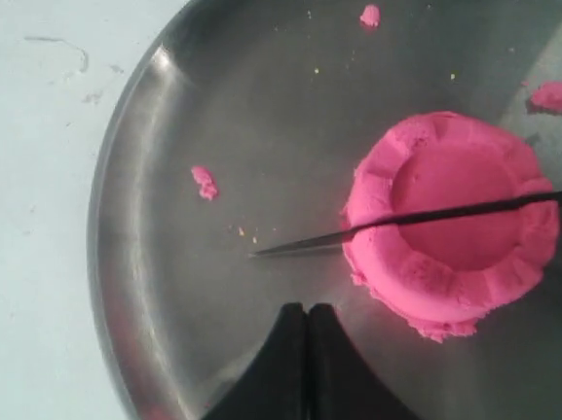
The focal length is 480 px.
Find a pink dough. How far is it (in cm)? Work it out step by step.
Location: (554, 96)
Edge pixels: (557, 112), (559, 82)
Span in pixels = sqrt((559 - 557)^2 + (112 - 82)^2) = 30 px
True span ≈ 1.3 cm
Depth = focal length * true span / span in pixels = 480 * 1.3 / 30 = 20.8 cm
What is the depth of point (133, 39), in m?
0.210
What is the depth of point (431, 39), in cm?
20.4
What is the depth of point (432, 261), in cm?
14.6
